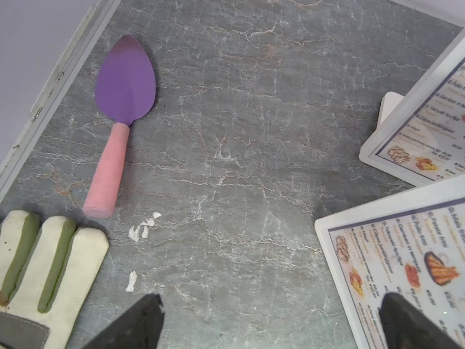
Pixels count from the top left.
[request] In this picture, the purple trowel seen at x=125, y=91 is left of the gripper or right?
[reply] Left
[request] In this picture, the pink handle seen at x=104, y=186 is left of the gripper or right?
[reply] Left
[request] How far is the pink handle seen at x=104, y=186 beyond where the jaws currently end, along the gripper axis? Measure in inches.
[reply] Approx. 5.6 in
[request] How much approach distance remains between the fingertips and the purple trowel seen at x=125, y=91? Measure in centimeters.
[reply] Approx. 23.7 cm
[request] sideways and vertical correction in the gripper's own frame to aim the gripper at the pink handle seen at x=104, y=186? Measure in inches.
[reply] Left: 6.5 in and down: 0.9 in
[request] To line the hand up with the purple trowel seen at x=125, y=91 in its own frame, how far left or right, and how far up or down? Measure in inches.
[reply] Left: 6.9 in and up: 2.0 in
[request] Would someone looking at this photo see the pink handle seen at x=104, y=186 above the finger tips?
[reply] Yes
